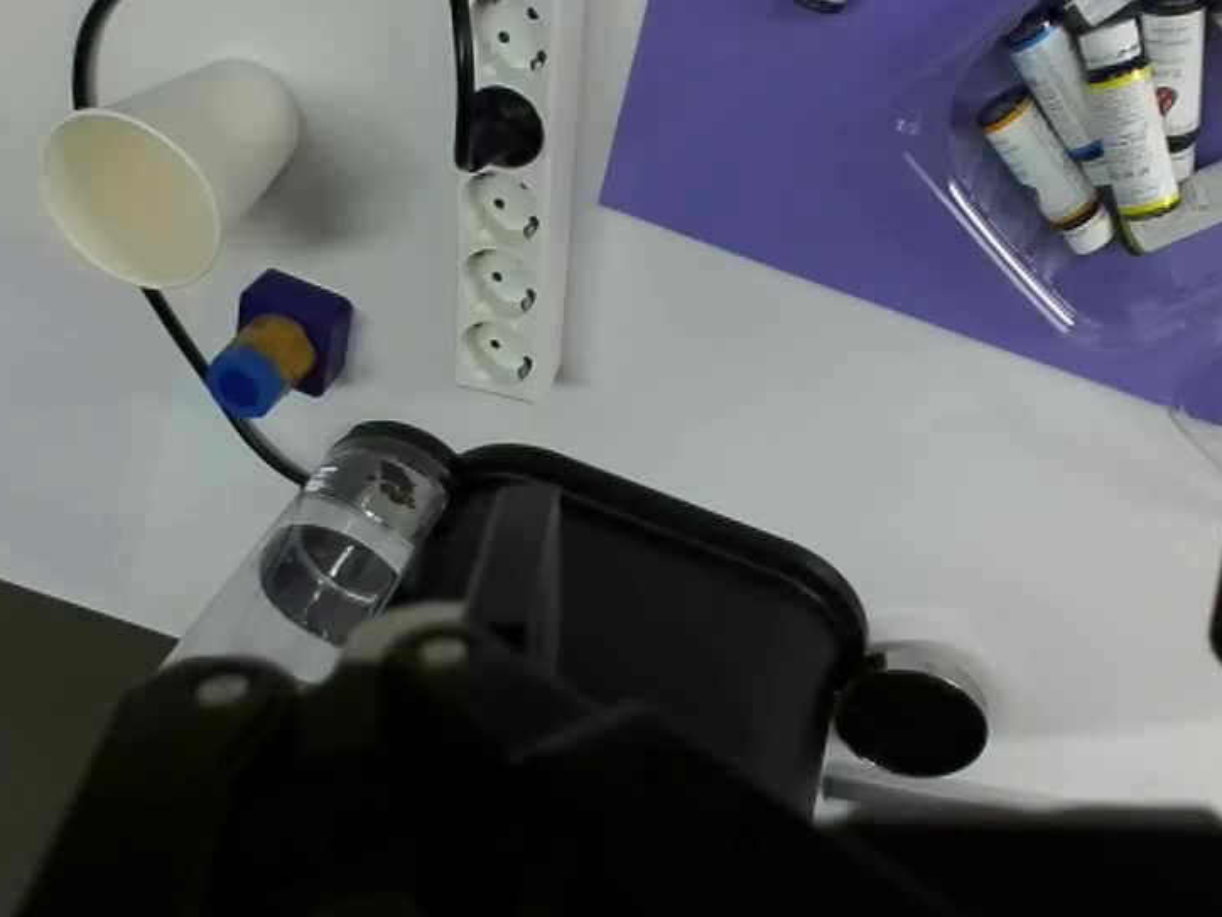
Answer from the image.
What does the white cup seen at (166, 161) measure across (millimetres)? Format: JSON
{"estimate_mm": 84}
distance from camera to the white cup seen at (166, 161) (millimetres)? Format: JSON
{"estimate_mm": 573}
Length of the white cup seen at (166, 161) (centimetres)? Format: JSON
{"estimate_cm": 12.2}
